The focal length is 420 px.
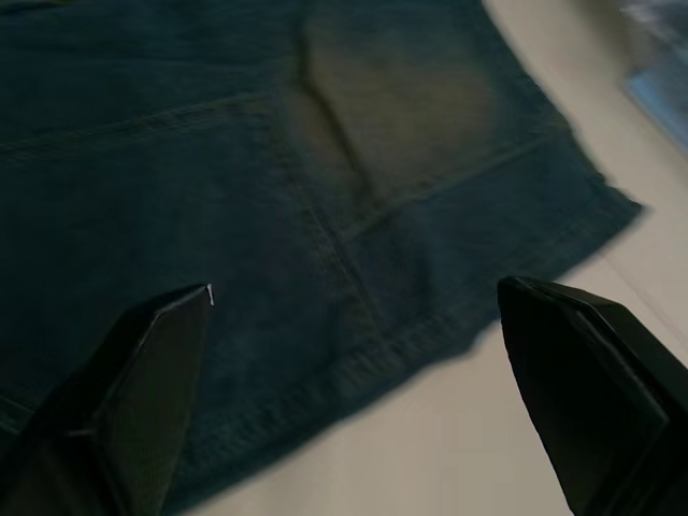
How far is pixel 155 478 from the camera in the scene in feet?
0.234

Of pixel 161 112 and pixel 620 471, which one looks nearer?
pixel 620 471

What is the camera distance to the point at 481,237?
0.983 feet

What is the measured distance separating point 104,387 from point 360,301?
194 mm

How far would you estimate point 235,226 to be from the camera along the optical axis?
9.67 inches

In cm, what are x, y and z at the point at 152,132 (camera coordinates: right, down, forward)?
(-11.4, -7.3, 24.9)

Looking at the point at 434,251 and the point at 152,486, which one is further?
the point at 434,251

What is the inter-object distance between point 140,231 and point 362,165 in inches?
5.78

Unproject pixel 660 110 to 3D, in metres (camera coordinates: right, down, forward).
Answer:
(0.354, -0.161, 0.461)

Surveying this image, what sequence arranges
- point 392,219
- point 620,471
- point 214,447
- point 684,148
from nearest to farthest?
1. point 620,471
2. point 214,447
3. point 392,219
4. point 684,148

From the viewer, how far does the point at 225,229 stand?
0.801 feet

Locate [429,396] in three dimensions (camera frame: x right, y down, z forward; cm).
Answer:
(5.1, 8.4, 24.7)

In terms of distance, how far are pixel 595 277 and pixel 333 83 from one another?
0.825 feet

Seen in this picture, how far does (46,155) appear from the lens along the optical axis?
0.755ft

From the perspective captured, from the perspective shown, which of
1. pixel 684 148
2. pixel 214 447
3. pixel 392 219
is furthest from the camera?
pixel 684 148

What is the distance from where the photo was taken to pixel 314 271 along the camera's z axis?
248mm

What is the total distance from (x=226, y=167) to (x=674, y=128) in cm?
46.1

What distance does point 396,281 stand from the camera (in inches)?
10.30

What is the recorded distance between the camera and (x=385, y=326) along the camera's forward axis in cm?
24.8

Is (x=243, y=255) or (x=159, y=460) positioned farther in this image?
(x=243, y=255)

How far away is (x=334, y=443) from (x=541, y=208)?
241mm

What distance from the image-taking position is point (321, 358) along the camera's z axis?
0.231 metres

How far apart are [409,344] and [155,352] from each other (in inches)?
7.60
